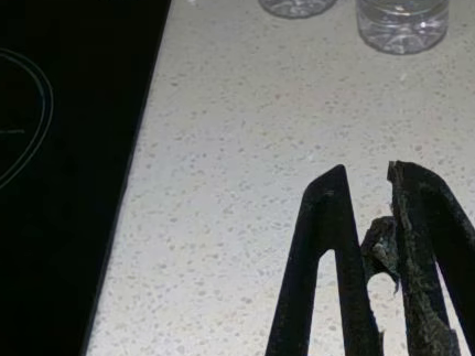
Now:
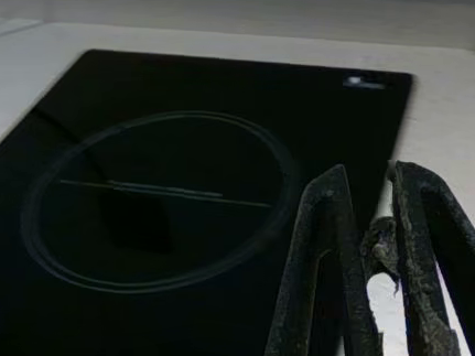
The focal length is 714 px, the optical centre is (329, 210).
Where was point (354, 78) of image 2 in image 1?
out of view
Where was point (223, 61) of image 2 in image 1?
out of view
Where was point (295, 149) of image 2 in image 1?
[53, 68]
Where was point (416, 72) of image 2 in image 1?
out of view
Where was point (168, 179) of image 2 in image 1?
out of view
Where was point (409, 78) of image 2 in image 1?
out of view
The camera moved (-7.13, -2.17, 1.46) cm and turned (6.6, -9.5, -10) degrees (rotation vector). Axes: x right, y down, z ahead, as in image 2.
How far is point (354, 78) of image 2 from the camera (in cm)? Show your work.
Same point in image 1: out of view, so can't triangulate
Depth by eye ≈ 59.9 cm
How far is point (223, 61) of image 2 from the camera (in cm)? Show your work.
Same point in image 1: out of view, so can't triangulate
Depth by eye ≈ 63.3 cm
